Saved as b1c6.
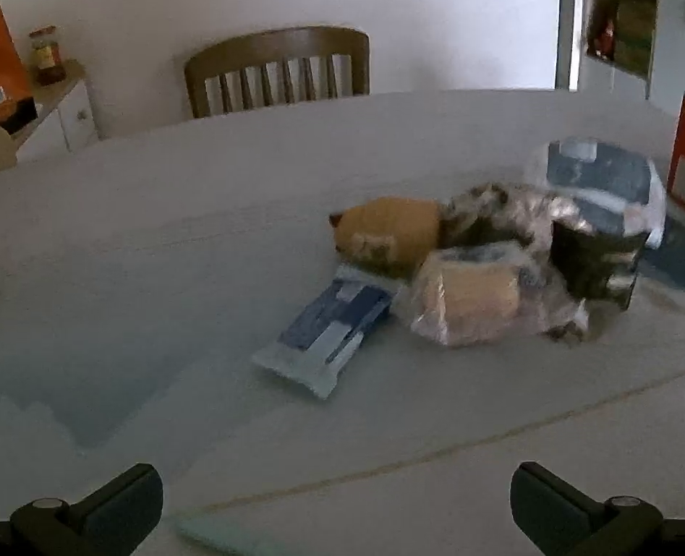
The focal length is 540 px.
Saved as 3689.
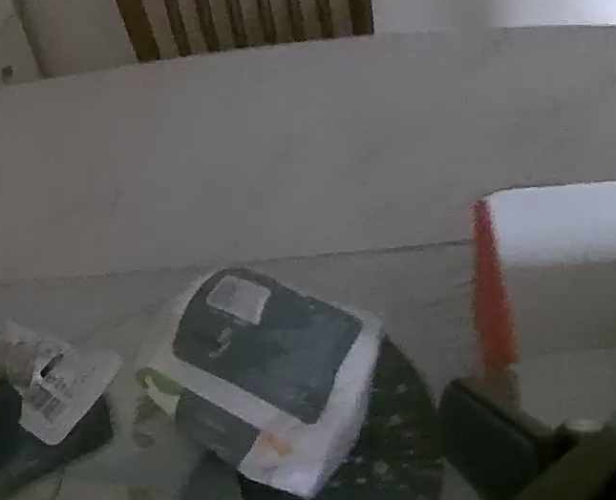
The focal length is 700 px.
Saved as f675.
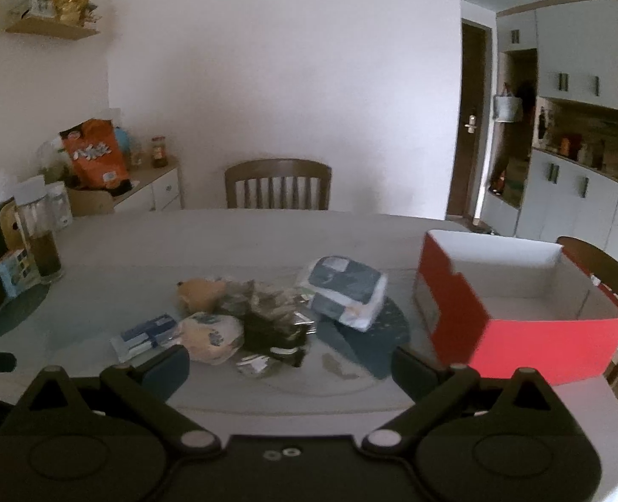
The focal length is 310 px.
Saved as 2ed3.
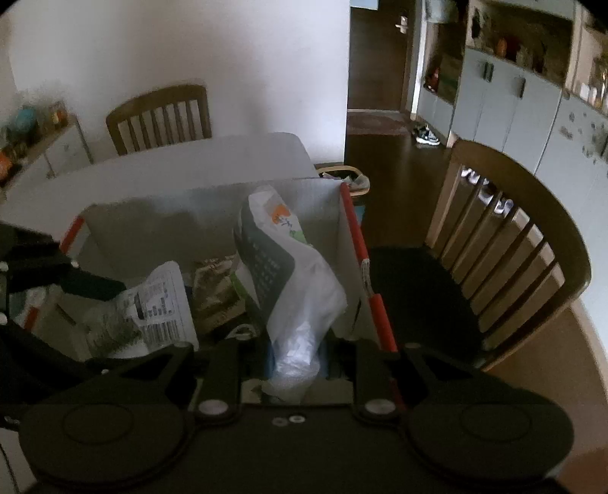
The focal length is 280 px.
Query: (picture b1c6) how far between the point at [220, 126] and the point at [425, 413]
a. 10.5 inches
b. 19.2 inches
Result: b.
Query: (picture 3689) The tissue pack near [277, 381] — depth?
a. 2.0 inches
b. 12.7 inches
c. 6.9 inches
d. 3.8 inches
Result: b.
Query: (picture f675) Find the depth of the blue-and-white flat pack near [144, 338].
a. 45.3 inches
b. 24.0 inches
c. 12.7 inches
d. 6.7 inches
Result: c.
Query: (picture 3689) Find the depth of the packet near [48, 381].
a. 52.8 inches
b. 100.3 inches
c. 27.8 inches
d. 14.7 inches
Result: d.
